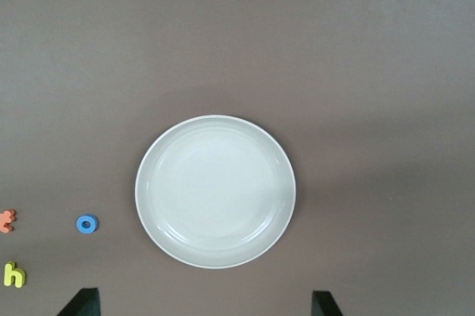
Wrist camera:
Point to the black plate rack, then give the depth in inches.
No black plate rack visible
